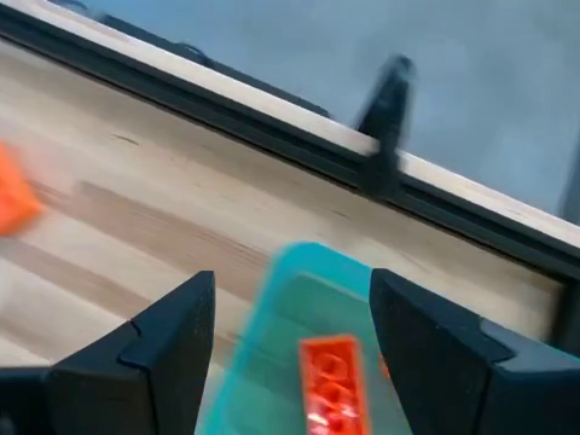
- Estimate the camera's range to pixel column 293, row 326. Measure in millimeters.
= 255
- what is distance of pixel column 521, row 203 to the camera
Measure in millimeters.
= 285
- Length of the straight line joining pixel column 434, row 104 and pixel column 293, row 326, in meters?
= 1.205
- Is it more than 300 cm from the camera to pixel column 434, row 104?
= no
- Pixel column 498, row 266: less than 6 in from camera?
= no
